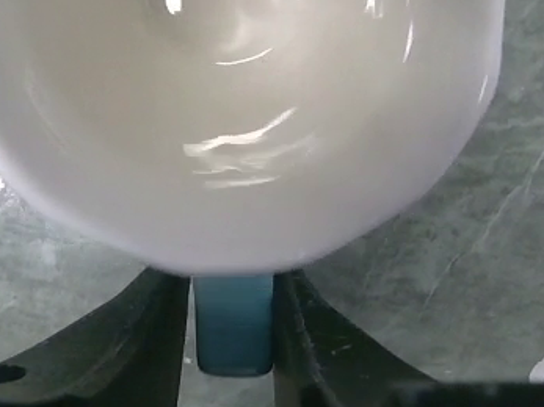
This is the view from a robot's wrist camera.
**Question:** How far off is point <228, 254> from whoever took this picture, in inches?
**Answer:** 4 in

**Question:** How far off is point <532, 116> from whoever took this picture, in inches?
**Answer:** 8 in

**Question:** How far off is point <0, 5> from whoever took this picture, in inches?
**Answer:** 3 in

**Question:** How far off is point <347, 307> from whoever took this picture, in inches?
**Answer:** 8 in

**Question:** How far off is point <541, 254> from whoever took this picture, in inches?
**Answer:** 8 in

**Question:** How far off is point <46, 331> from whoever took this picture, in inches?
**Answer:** 8 in

